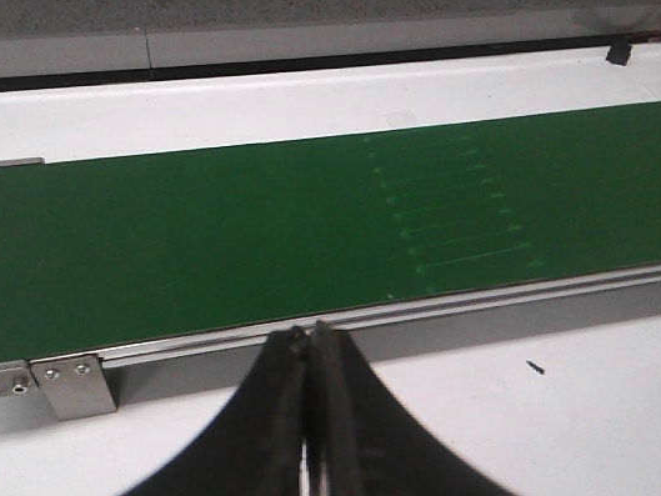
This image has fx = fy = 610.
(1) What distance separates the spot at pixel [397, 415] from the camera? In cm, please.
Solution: 8.5 cm from the camera.
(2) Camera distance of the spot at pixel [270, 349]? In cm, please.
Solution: It's roughly 10.9 cm from the lens.
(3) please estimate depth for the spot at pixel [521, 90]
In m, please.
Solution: Depth: 0.617 m.
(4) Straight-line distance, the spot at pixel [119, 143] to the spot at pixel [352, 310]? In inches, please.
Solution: They're about 11.2 in apart.
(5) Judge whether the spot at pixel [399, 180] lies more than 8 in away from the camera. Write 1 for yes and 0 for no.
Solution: 1
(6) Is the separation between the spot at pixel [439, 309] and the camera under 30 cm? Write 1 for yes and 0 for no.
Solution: 0
